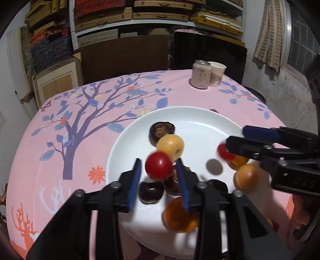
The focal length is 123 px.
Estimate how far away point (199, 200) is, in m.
0.065
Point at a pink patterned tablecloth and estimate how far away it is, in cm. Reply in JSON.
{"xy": [80, 124], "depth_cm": 25.2}
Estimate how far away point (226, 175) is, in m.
0.169
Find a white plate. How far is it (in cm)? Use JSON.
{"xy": [200, 124], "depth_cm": 24.0}
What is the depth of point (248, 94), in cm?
36.9
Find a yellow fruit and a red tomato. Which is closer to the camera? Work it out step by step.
Yellow fruit: at (170, 145), depth ≈ 16.6 cm
Red tomato: at (158, 168), depth ≈ 10.4 cm
Compare the depths: 10.4 < 16.6
Closer to the camera: red tomato
